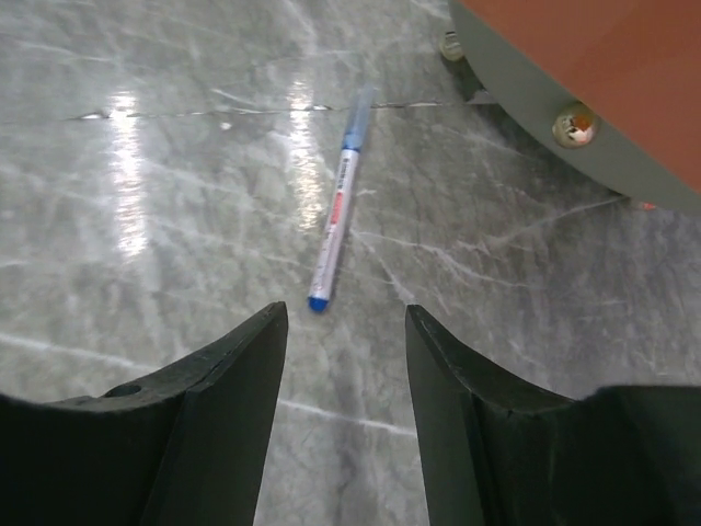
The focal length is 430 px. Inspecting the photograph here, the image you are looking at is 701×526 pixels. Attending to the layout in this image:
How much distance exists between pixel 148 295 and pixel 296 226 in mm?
88

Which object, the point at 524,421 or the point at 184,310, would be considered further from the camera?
the point at 184,310

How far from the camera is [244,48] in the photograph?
254 millimetres

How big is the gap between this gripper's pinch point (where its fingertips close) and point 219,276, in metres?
0.11

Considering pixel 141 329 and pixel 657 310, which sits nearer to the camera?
pixel 141 329

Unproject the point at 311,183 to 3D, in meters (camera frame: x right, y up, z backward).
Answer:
(-0.028, 0.045, -0.252)

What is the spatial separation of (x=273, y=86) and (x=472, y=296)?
6.84 inches

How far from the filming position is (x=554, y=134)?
0.23m

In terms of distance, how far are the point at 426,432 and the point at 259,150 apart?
7.66 inches

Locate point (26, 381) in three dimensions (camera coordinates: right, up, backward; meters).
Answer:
(-0.167, -0.061, -0.214)

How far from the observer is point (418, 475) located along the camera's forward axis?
24.4cm

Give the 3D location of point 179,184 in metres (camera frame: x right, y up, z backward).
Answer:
(-0.100, 0.042, -0.238)

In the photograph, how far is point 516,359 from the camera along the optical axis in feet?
0.86

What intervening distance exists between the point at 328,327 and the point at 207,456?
16.9cm

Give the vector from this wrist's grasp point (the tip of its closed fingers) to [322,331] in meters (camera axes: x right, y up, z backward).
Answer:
(-0.015, -0.022, -0.094)

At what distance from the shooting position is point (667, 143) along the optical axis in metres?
0.09

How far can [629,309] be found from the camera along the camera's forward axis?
0.28 meters

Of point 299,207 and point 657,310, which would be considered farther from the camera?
point 657,310

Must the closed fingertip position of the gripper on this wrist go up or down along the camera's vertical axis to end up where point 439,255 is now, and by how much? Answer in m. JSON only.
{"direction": "up", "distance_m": 0.021}

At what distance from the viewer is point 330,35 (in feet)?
0.87

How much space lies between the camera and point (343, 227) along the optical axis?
243 millimetres

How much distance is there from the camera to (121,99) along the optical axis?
0.24 metres

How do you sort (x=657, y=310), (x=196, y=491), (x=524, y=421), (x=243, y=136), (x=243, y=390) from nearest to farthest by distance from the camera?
(x=524, y=421)
(x=196, y=491)
(x=243, y=390)
(x=243, y=136)
(x=657, y=310)

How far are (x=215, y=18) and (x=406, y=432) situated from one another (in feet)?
0.88

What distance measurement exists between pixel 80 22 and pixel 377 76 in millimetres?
171

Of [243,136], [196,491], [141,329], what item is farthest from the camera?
[243,136]

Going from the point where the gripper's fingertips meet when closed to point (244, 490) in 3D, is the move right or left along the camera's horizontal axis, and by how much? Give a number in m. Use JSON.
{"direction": "left", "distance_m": 0.021}
